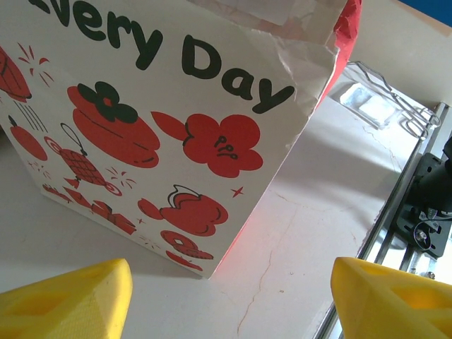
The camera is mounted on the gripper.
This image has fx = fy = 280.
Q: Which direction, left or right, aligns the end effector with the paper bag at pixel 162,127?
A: Should be left.
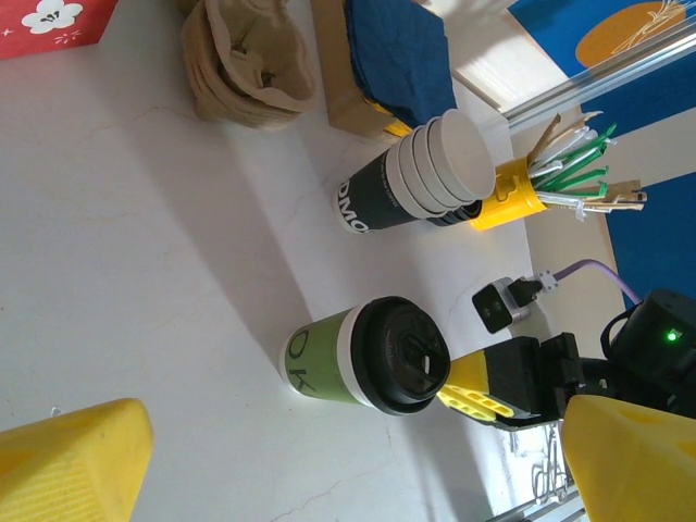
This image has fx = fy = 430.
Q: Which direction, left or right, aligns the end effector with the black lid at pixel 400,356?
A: Should be right.
